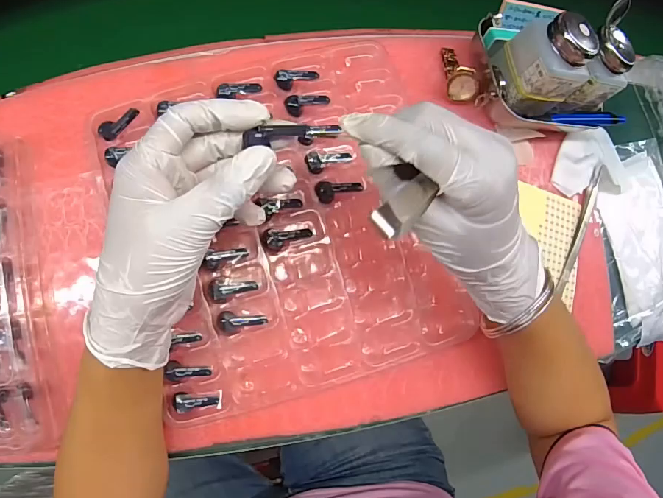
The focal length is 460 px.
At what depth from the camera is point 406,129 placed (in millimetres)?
220

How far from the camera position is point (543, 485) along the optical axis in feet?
0.99

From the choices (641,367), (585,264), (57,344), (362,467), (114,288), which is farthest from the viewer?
(641,367)

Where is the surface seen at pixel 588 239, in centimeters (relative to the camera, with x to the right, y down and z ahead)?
(26.2, -1.4, 40.6)

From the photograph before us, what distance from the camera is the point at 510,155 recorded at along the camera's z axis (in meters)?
0.23

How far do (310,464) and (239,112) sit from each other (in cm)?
46.1

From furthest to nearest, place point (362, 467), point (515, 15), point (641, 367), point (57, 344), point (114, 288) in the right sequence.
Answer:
point (641, 367) > point (362, 467) > point (515, 15) > point (57, 344) > point (114, 288)

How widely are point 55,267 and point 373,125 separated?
26.0 cm

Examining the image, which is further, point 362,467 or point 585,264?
point 362,467

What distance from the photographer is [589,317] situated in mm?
399

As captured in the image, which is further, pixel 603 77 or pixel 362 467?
pixel 362 467

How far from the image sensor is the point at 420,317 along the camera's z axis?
0.35 metres

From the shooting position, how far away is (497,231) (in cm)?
23.6

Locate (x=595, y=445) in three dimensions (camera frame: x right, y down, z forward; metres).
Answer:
(0.215, 0.140, 0.287)

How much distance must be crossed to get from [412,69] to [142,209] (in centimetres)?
27.4

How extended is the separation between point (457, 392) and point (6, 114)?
1.507ft

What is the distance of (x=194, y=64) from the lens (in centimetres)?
34.8

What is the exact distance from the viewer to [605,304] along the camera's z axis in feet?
1.33

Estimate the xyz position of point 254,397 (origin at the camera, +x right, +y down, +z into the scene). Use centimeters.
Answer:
(-5.5, 11.0, 32.4)

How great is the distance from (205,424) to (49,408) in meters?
0.12

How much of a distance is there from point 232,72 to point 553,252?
32.3 cm

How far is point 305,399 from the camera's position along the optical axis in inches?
13.14
